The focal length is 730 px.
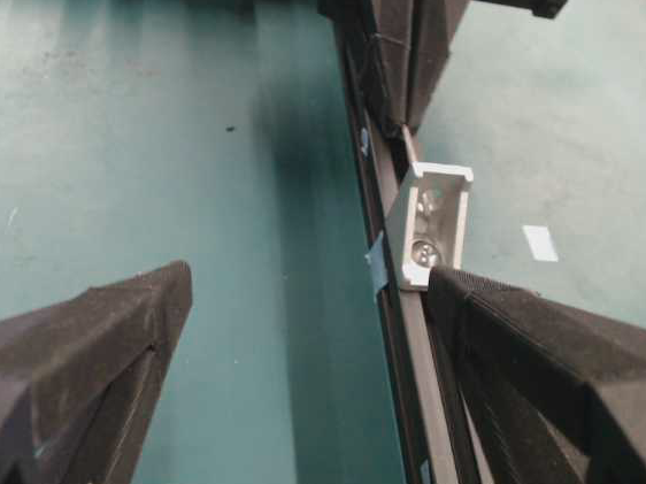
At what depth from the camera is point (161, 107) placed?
30.1 centimetres

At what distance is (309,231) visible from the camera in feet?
0.903

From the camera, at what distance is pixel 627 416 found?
3.50 inches

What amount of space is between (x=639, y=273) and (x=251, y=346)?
162mm

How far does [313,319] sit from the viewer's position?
25.1cm

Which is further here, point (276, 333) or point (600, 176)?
point (600, 176)

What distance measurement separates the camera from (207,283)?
9.90 inches

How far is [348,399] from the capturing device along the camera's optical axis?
234mm

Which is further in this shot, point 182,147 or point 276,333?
point 182,147

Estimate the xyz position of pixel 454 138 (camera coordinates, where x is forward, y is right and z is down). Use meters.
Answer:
(0.326, 0.058, -0.046)

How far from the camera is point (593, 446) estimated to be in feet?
0.294

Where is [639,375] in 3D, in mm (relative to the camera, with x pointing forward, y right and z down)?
(93, 40, 17)

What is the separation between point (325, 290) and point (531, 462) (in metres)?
0.140

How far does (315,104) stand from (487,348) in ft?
0.701

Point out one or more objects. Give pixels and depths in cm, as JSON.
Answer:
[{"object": "fitting", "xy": [433, 223], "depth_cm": 23.1}]

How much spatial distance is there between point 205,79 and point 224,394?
0.497 ft

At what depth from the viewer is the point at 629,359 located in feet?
0.321

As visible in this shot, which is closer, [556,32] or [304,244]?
[304,244]
